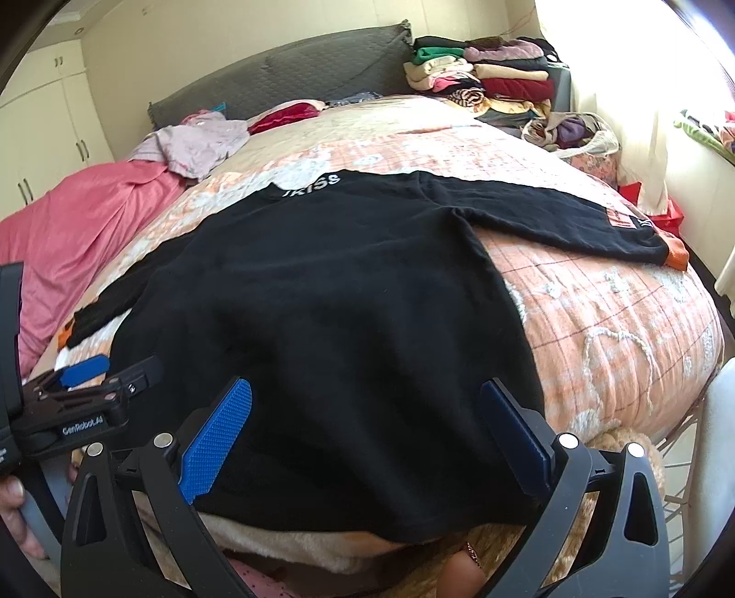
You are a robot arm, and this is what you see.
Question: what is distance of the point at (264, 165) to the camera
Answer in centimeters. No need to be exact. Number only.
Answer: 66

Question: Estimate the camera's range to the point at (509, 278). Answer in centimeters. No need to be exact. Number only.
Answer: 22

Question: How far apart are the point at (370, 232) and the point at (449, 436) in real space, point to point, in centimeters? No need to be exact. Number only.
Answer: 23

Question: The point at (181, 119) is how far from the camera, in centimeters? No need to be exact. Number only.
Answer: 154

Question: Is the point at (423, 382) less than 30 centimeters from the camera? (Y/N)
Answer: Y

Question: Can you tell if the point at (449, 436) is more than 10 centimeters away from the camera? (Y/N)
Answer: Y

